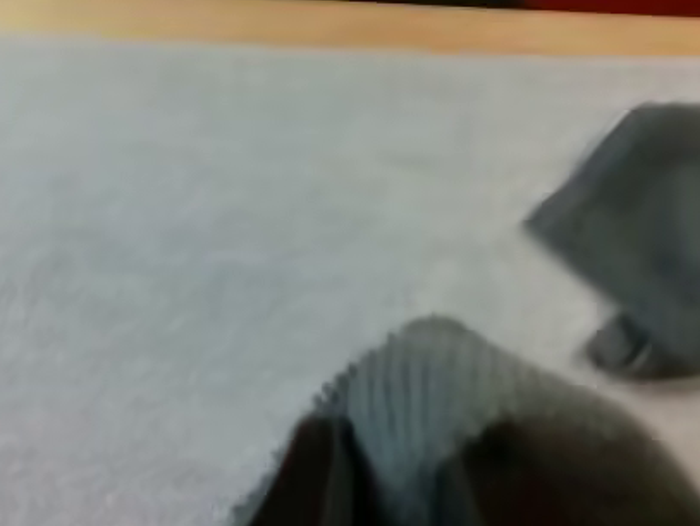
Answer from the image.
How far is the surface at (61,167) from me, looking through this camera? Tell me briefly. About 56.4 centimetres from the camera.
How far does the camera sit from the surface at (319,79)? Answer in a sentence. Its depth is about 58.1 centimetres.
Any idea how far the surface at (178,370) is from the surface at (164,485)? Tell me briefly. Approximately 5.6 centimetres.
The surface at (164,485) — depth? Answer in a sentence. The surface at (164,485) sits about 46.7 centimetres away.
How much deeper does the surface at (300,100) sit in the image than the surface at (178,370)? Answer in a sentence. The surface at (300,100) is 7.9 centimetres farther back.
